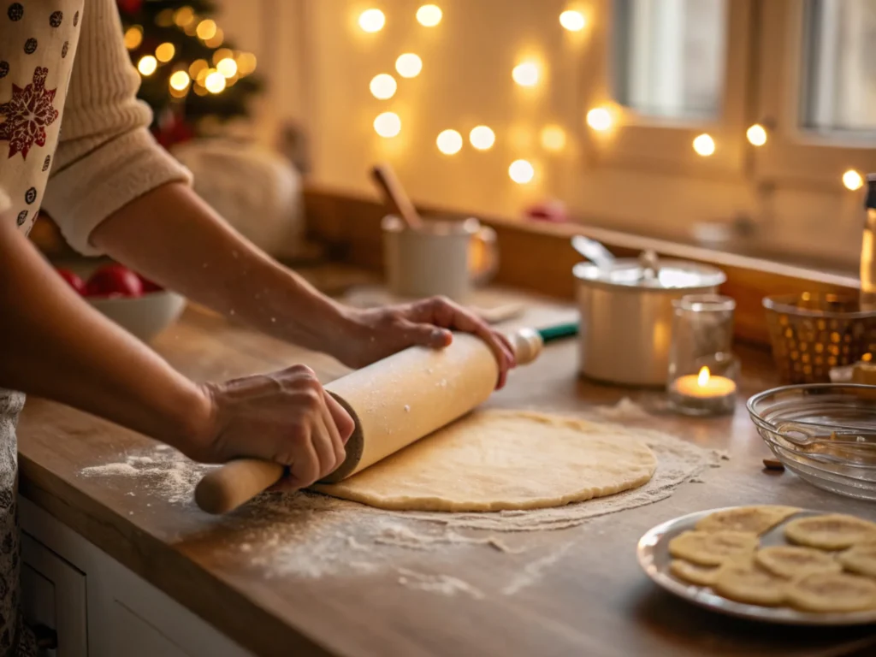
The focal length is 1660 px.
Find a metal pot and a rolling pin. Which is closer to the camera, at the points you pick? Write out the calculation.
Metal pot: pixel (633, 315), depth: about 164.4 cm
Rolling pin: pixel (389, 408), depth: about 140.8 cm
Comparison: 140.8 < 164.4
Closer to the camera: rolling pin
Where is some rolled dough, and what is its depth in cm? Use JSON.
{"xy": [502, 466], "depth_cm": 141.7}
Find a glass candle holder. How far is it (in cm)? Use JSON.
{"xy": [702, 357], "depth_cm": 159.2}
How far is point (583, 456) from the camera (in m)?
1.44
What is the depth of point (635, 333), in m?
1.65
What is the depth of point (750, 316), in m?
1.78
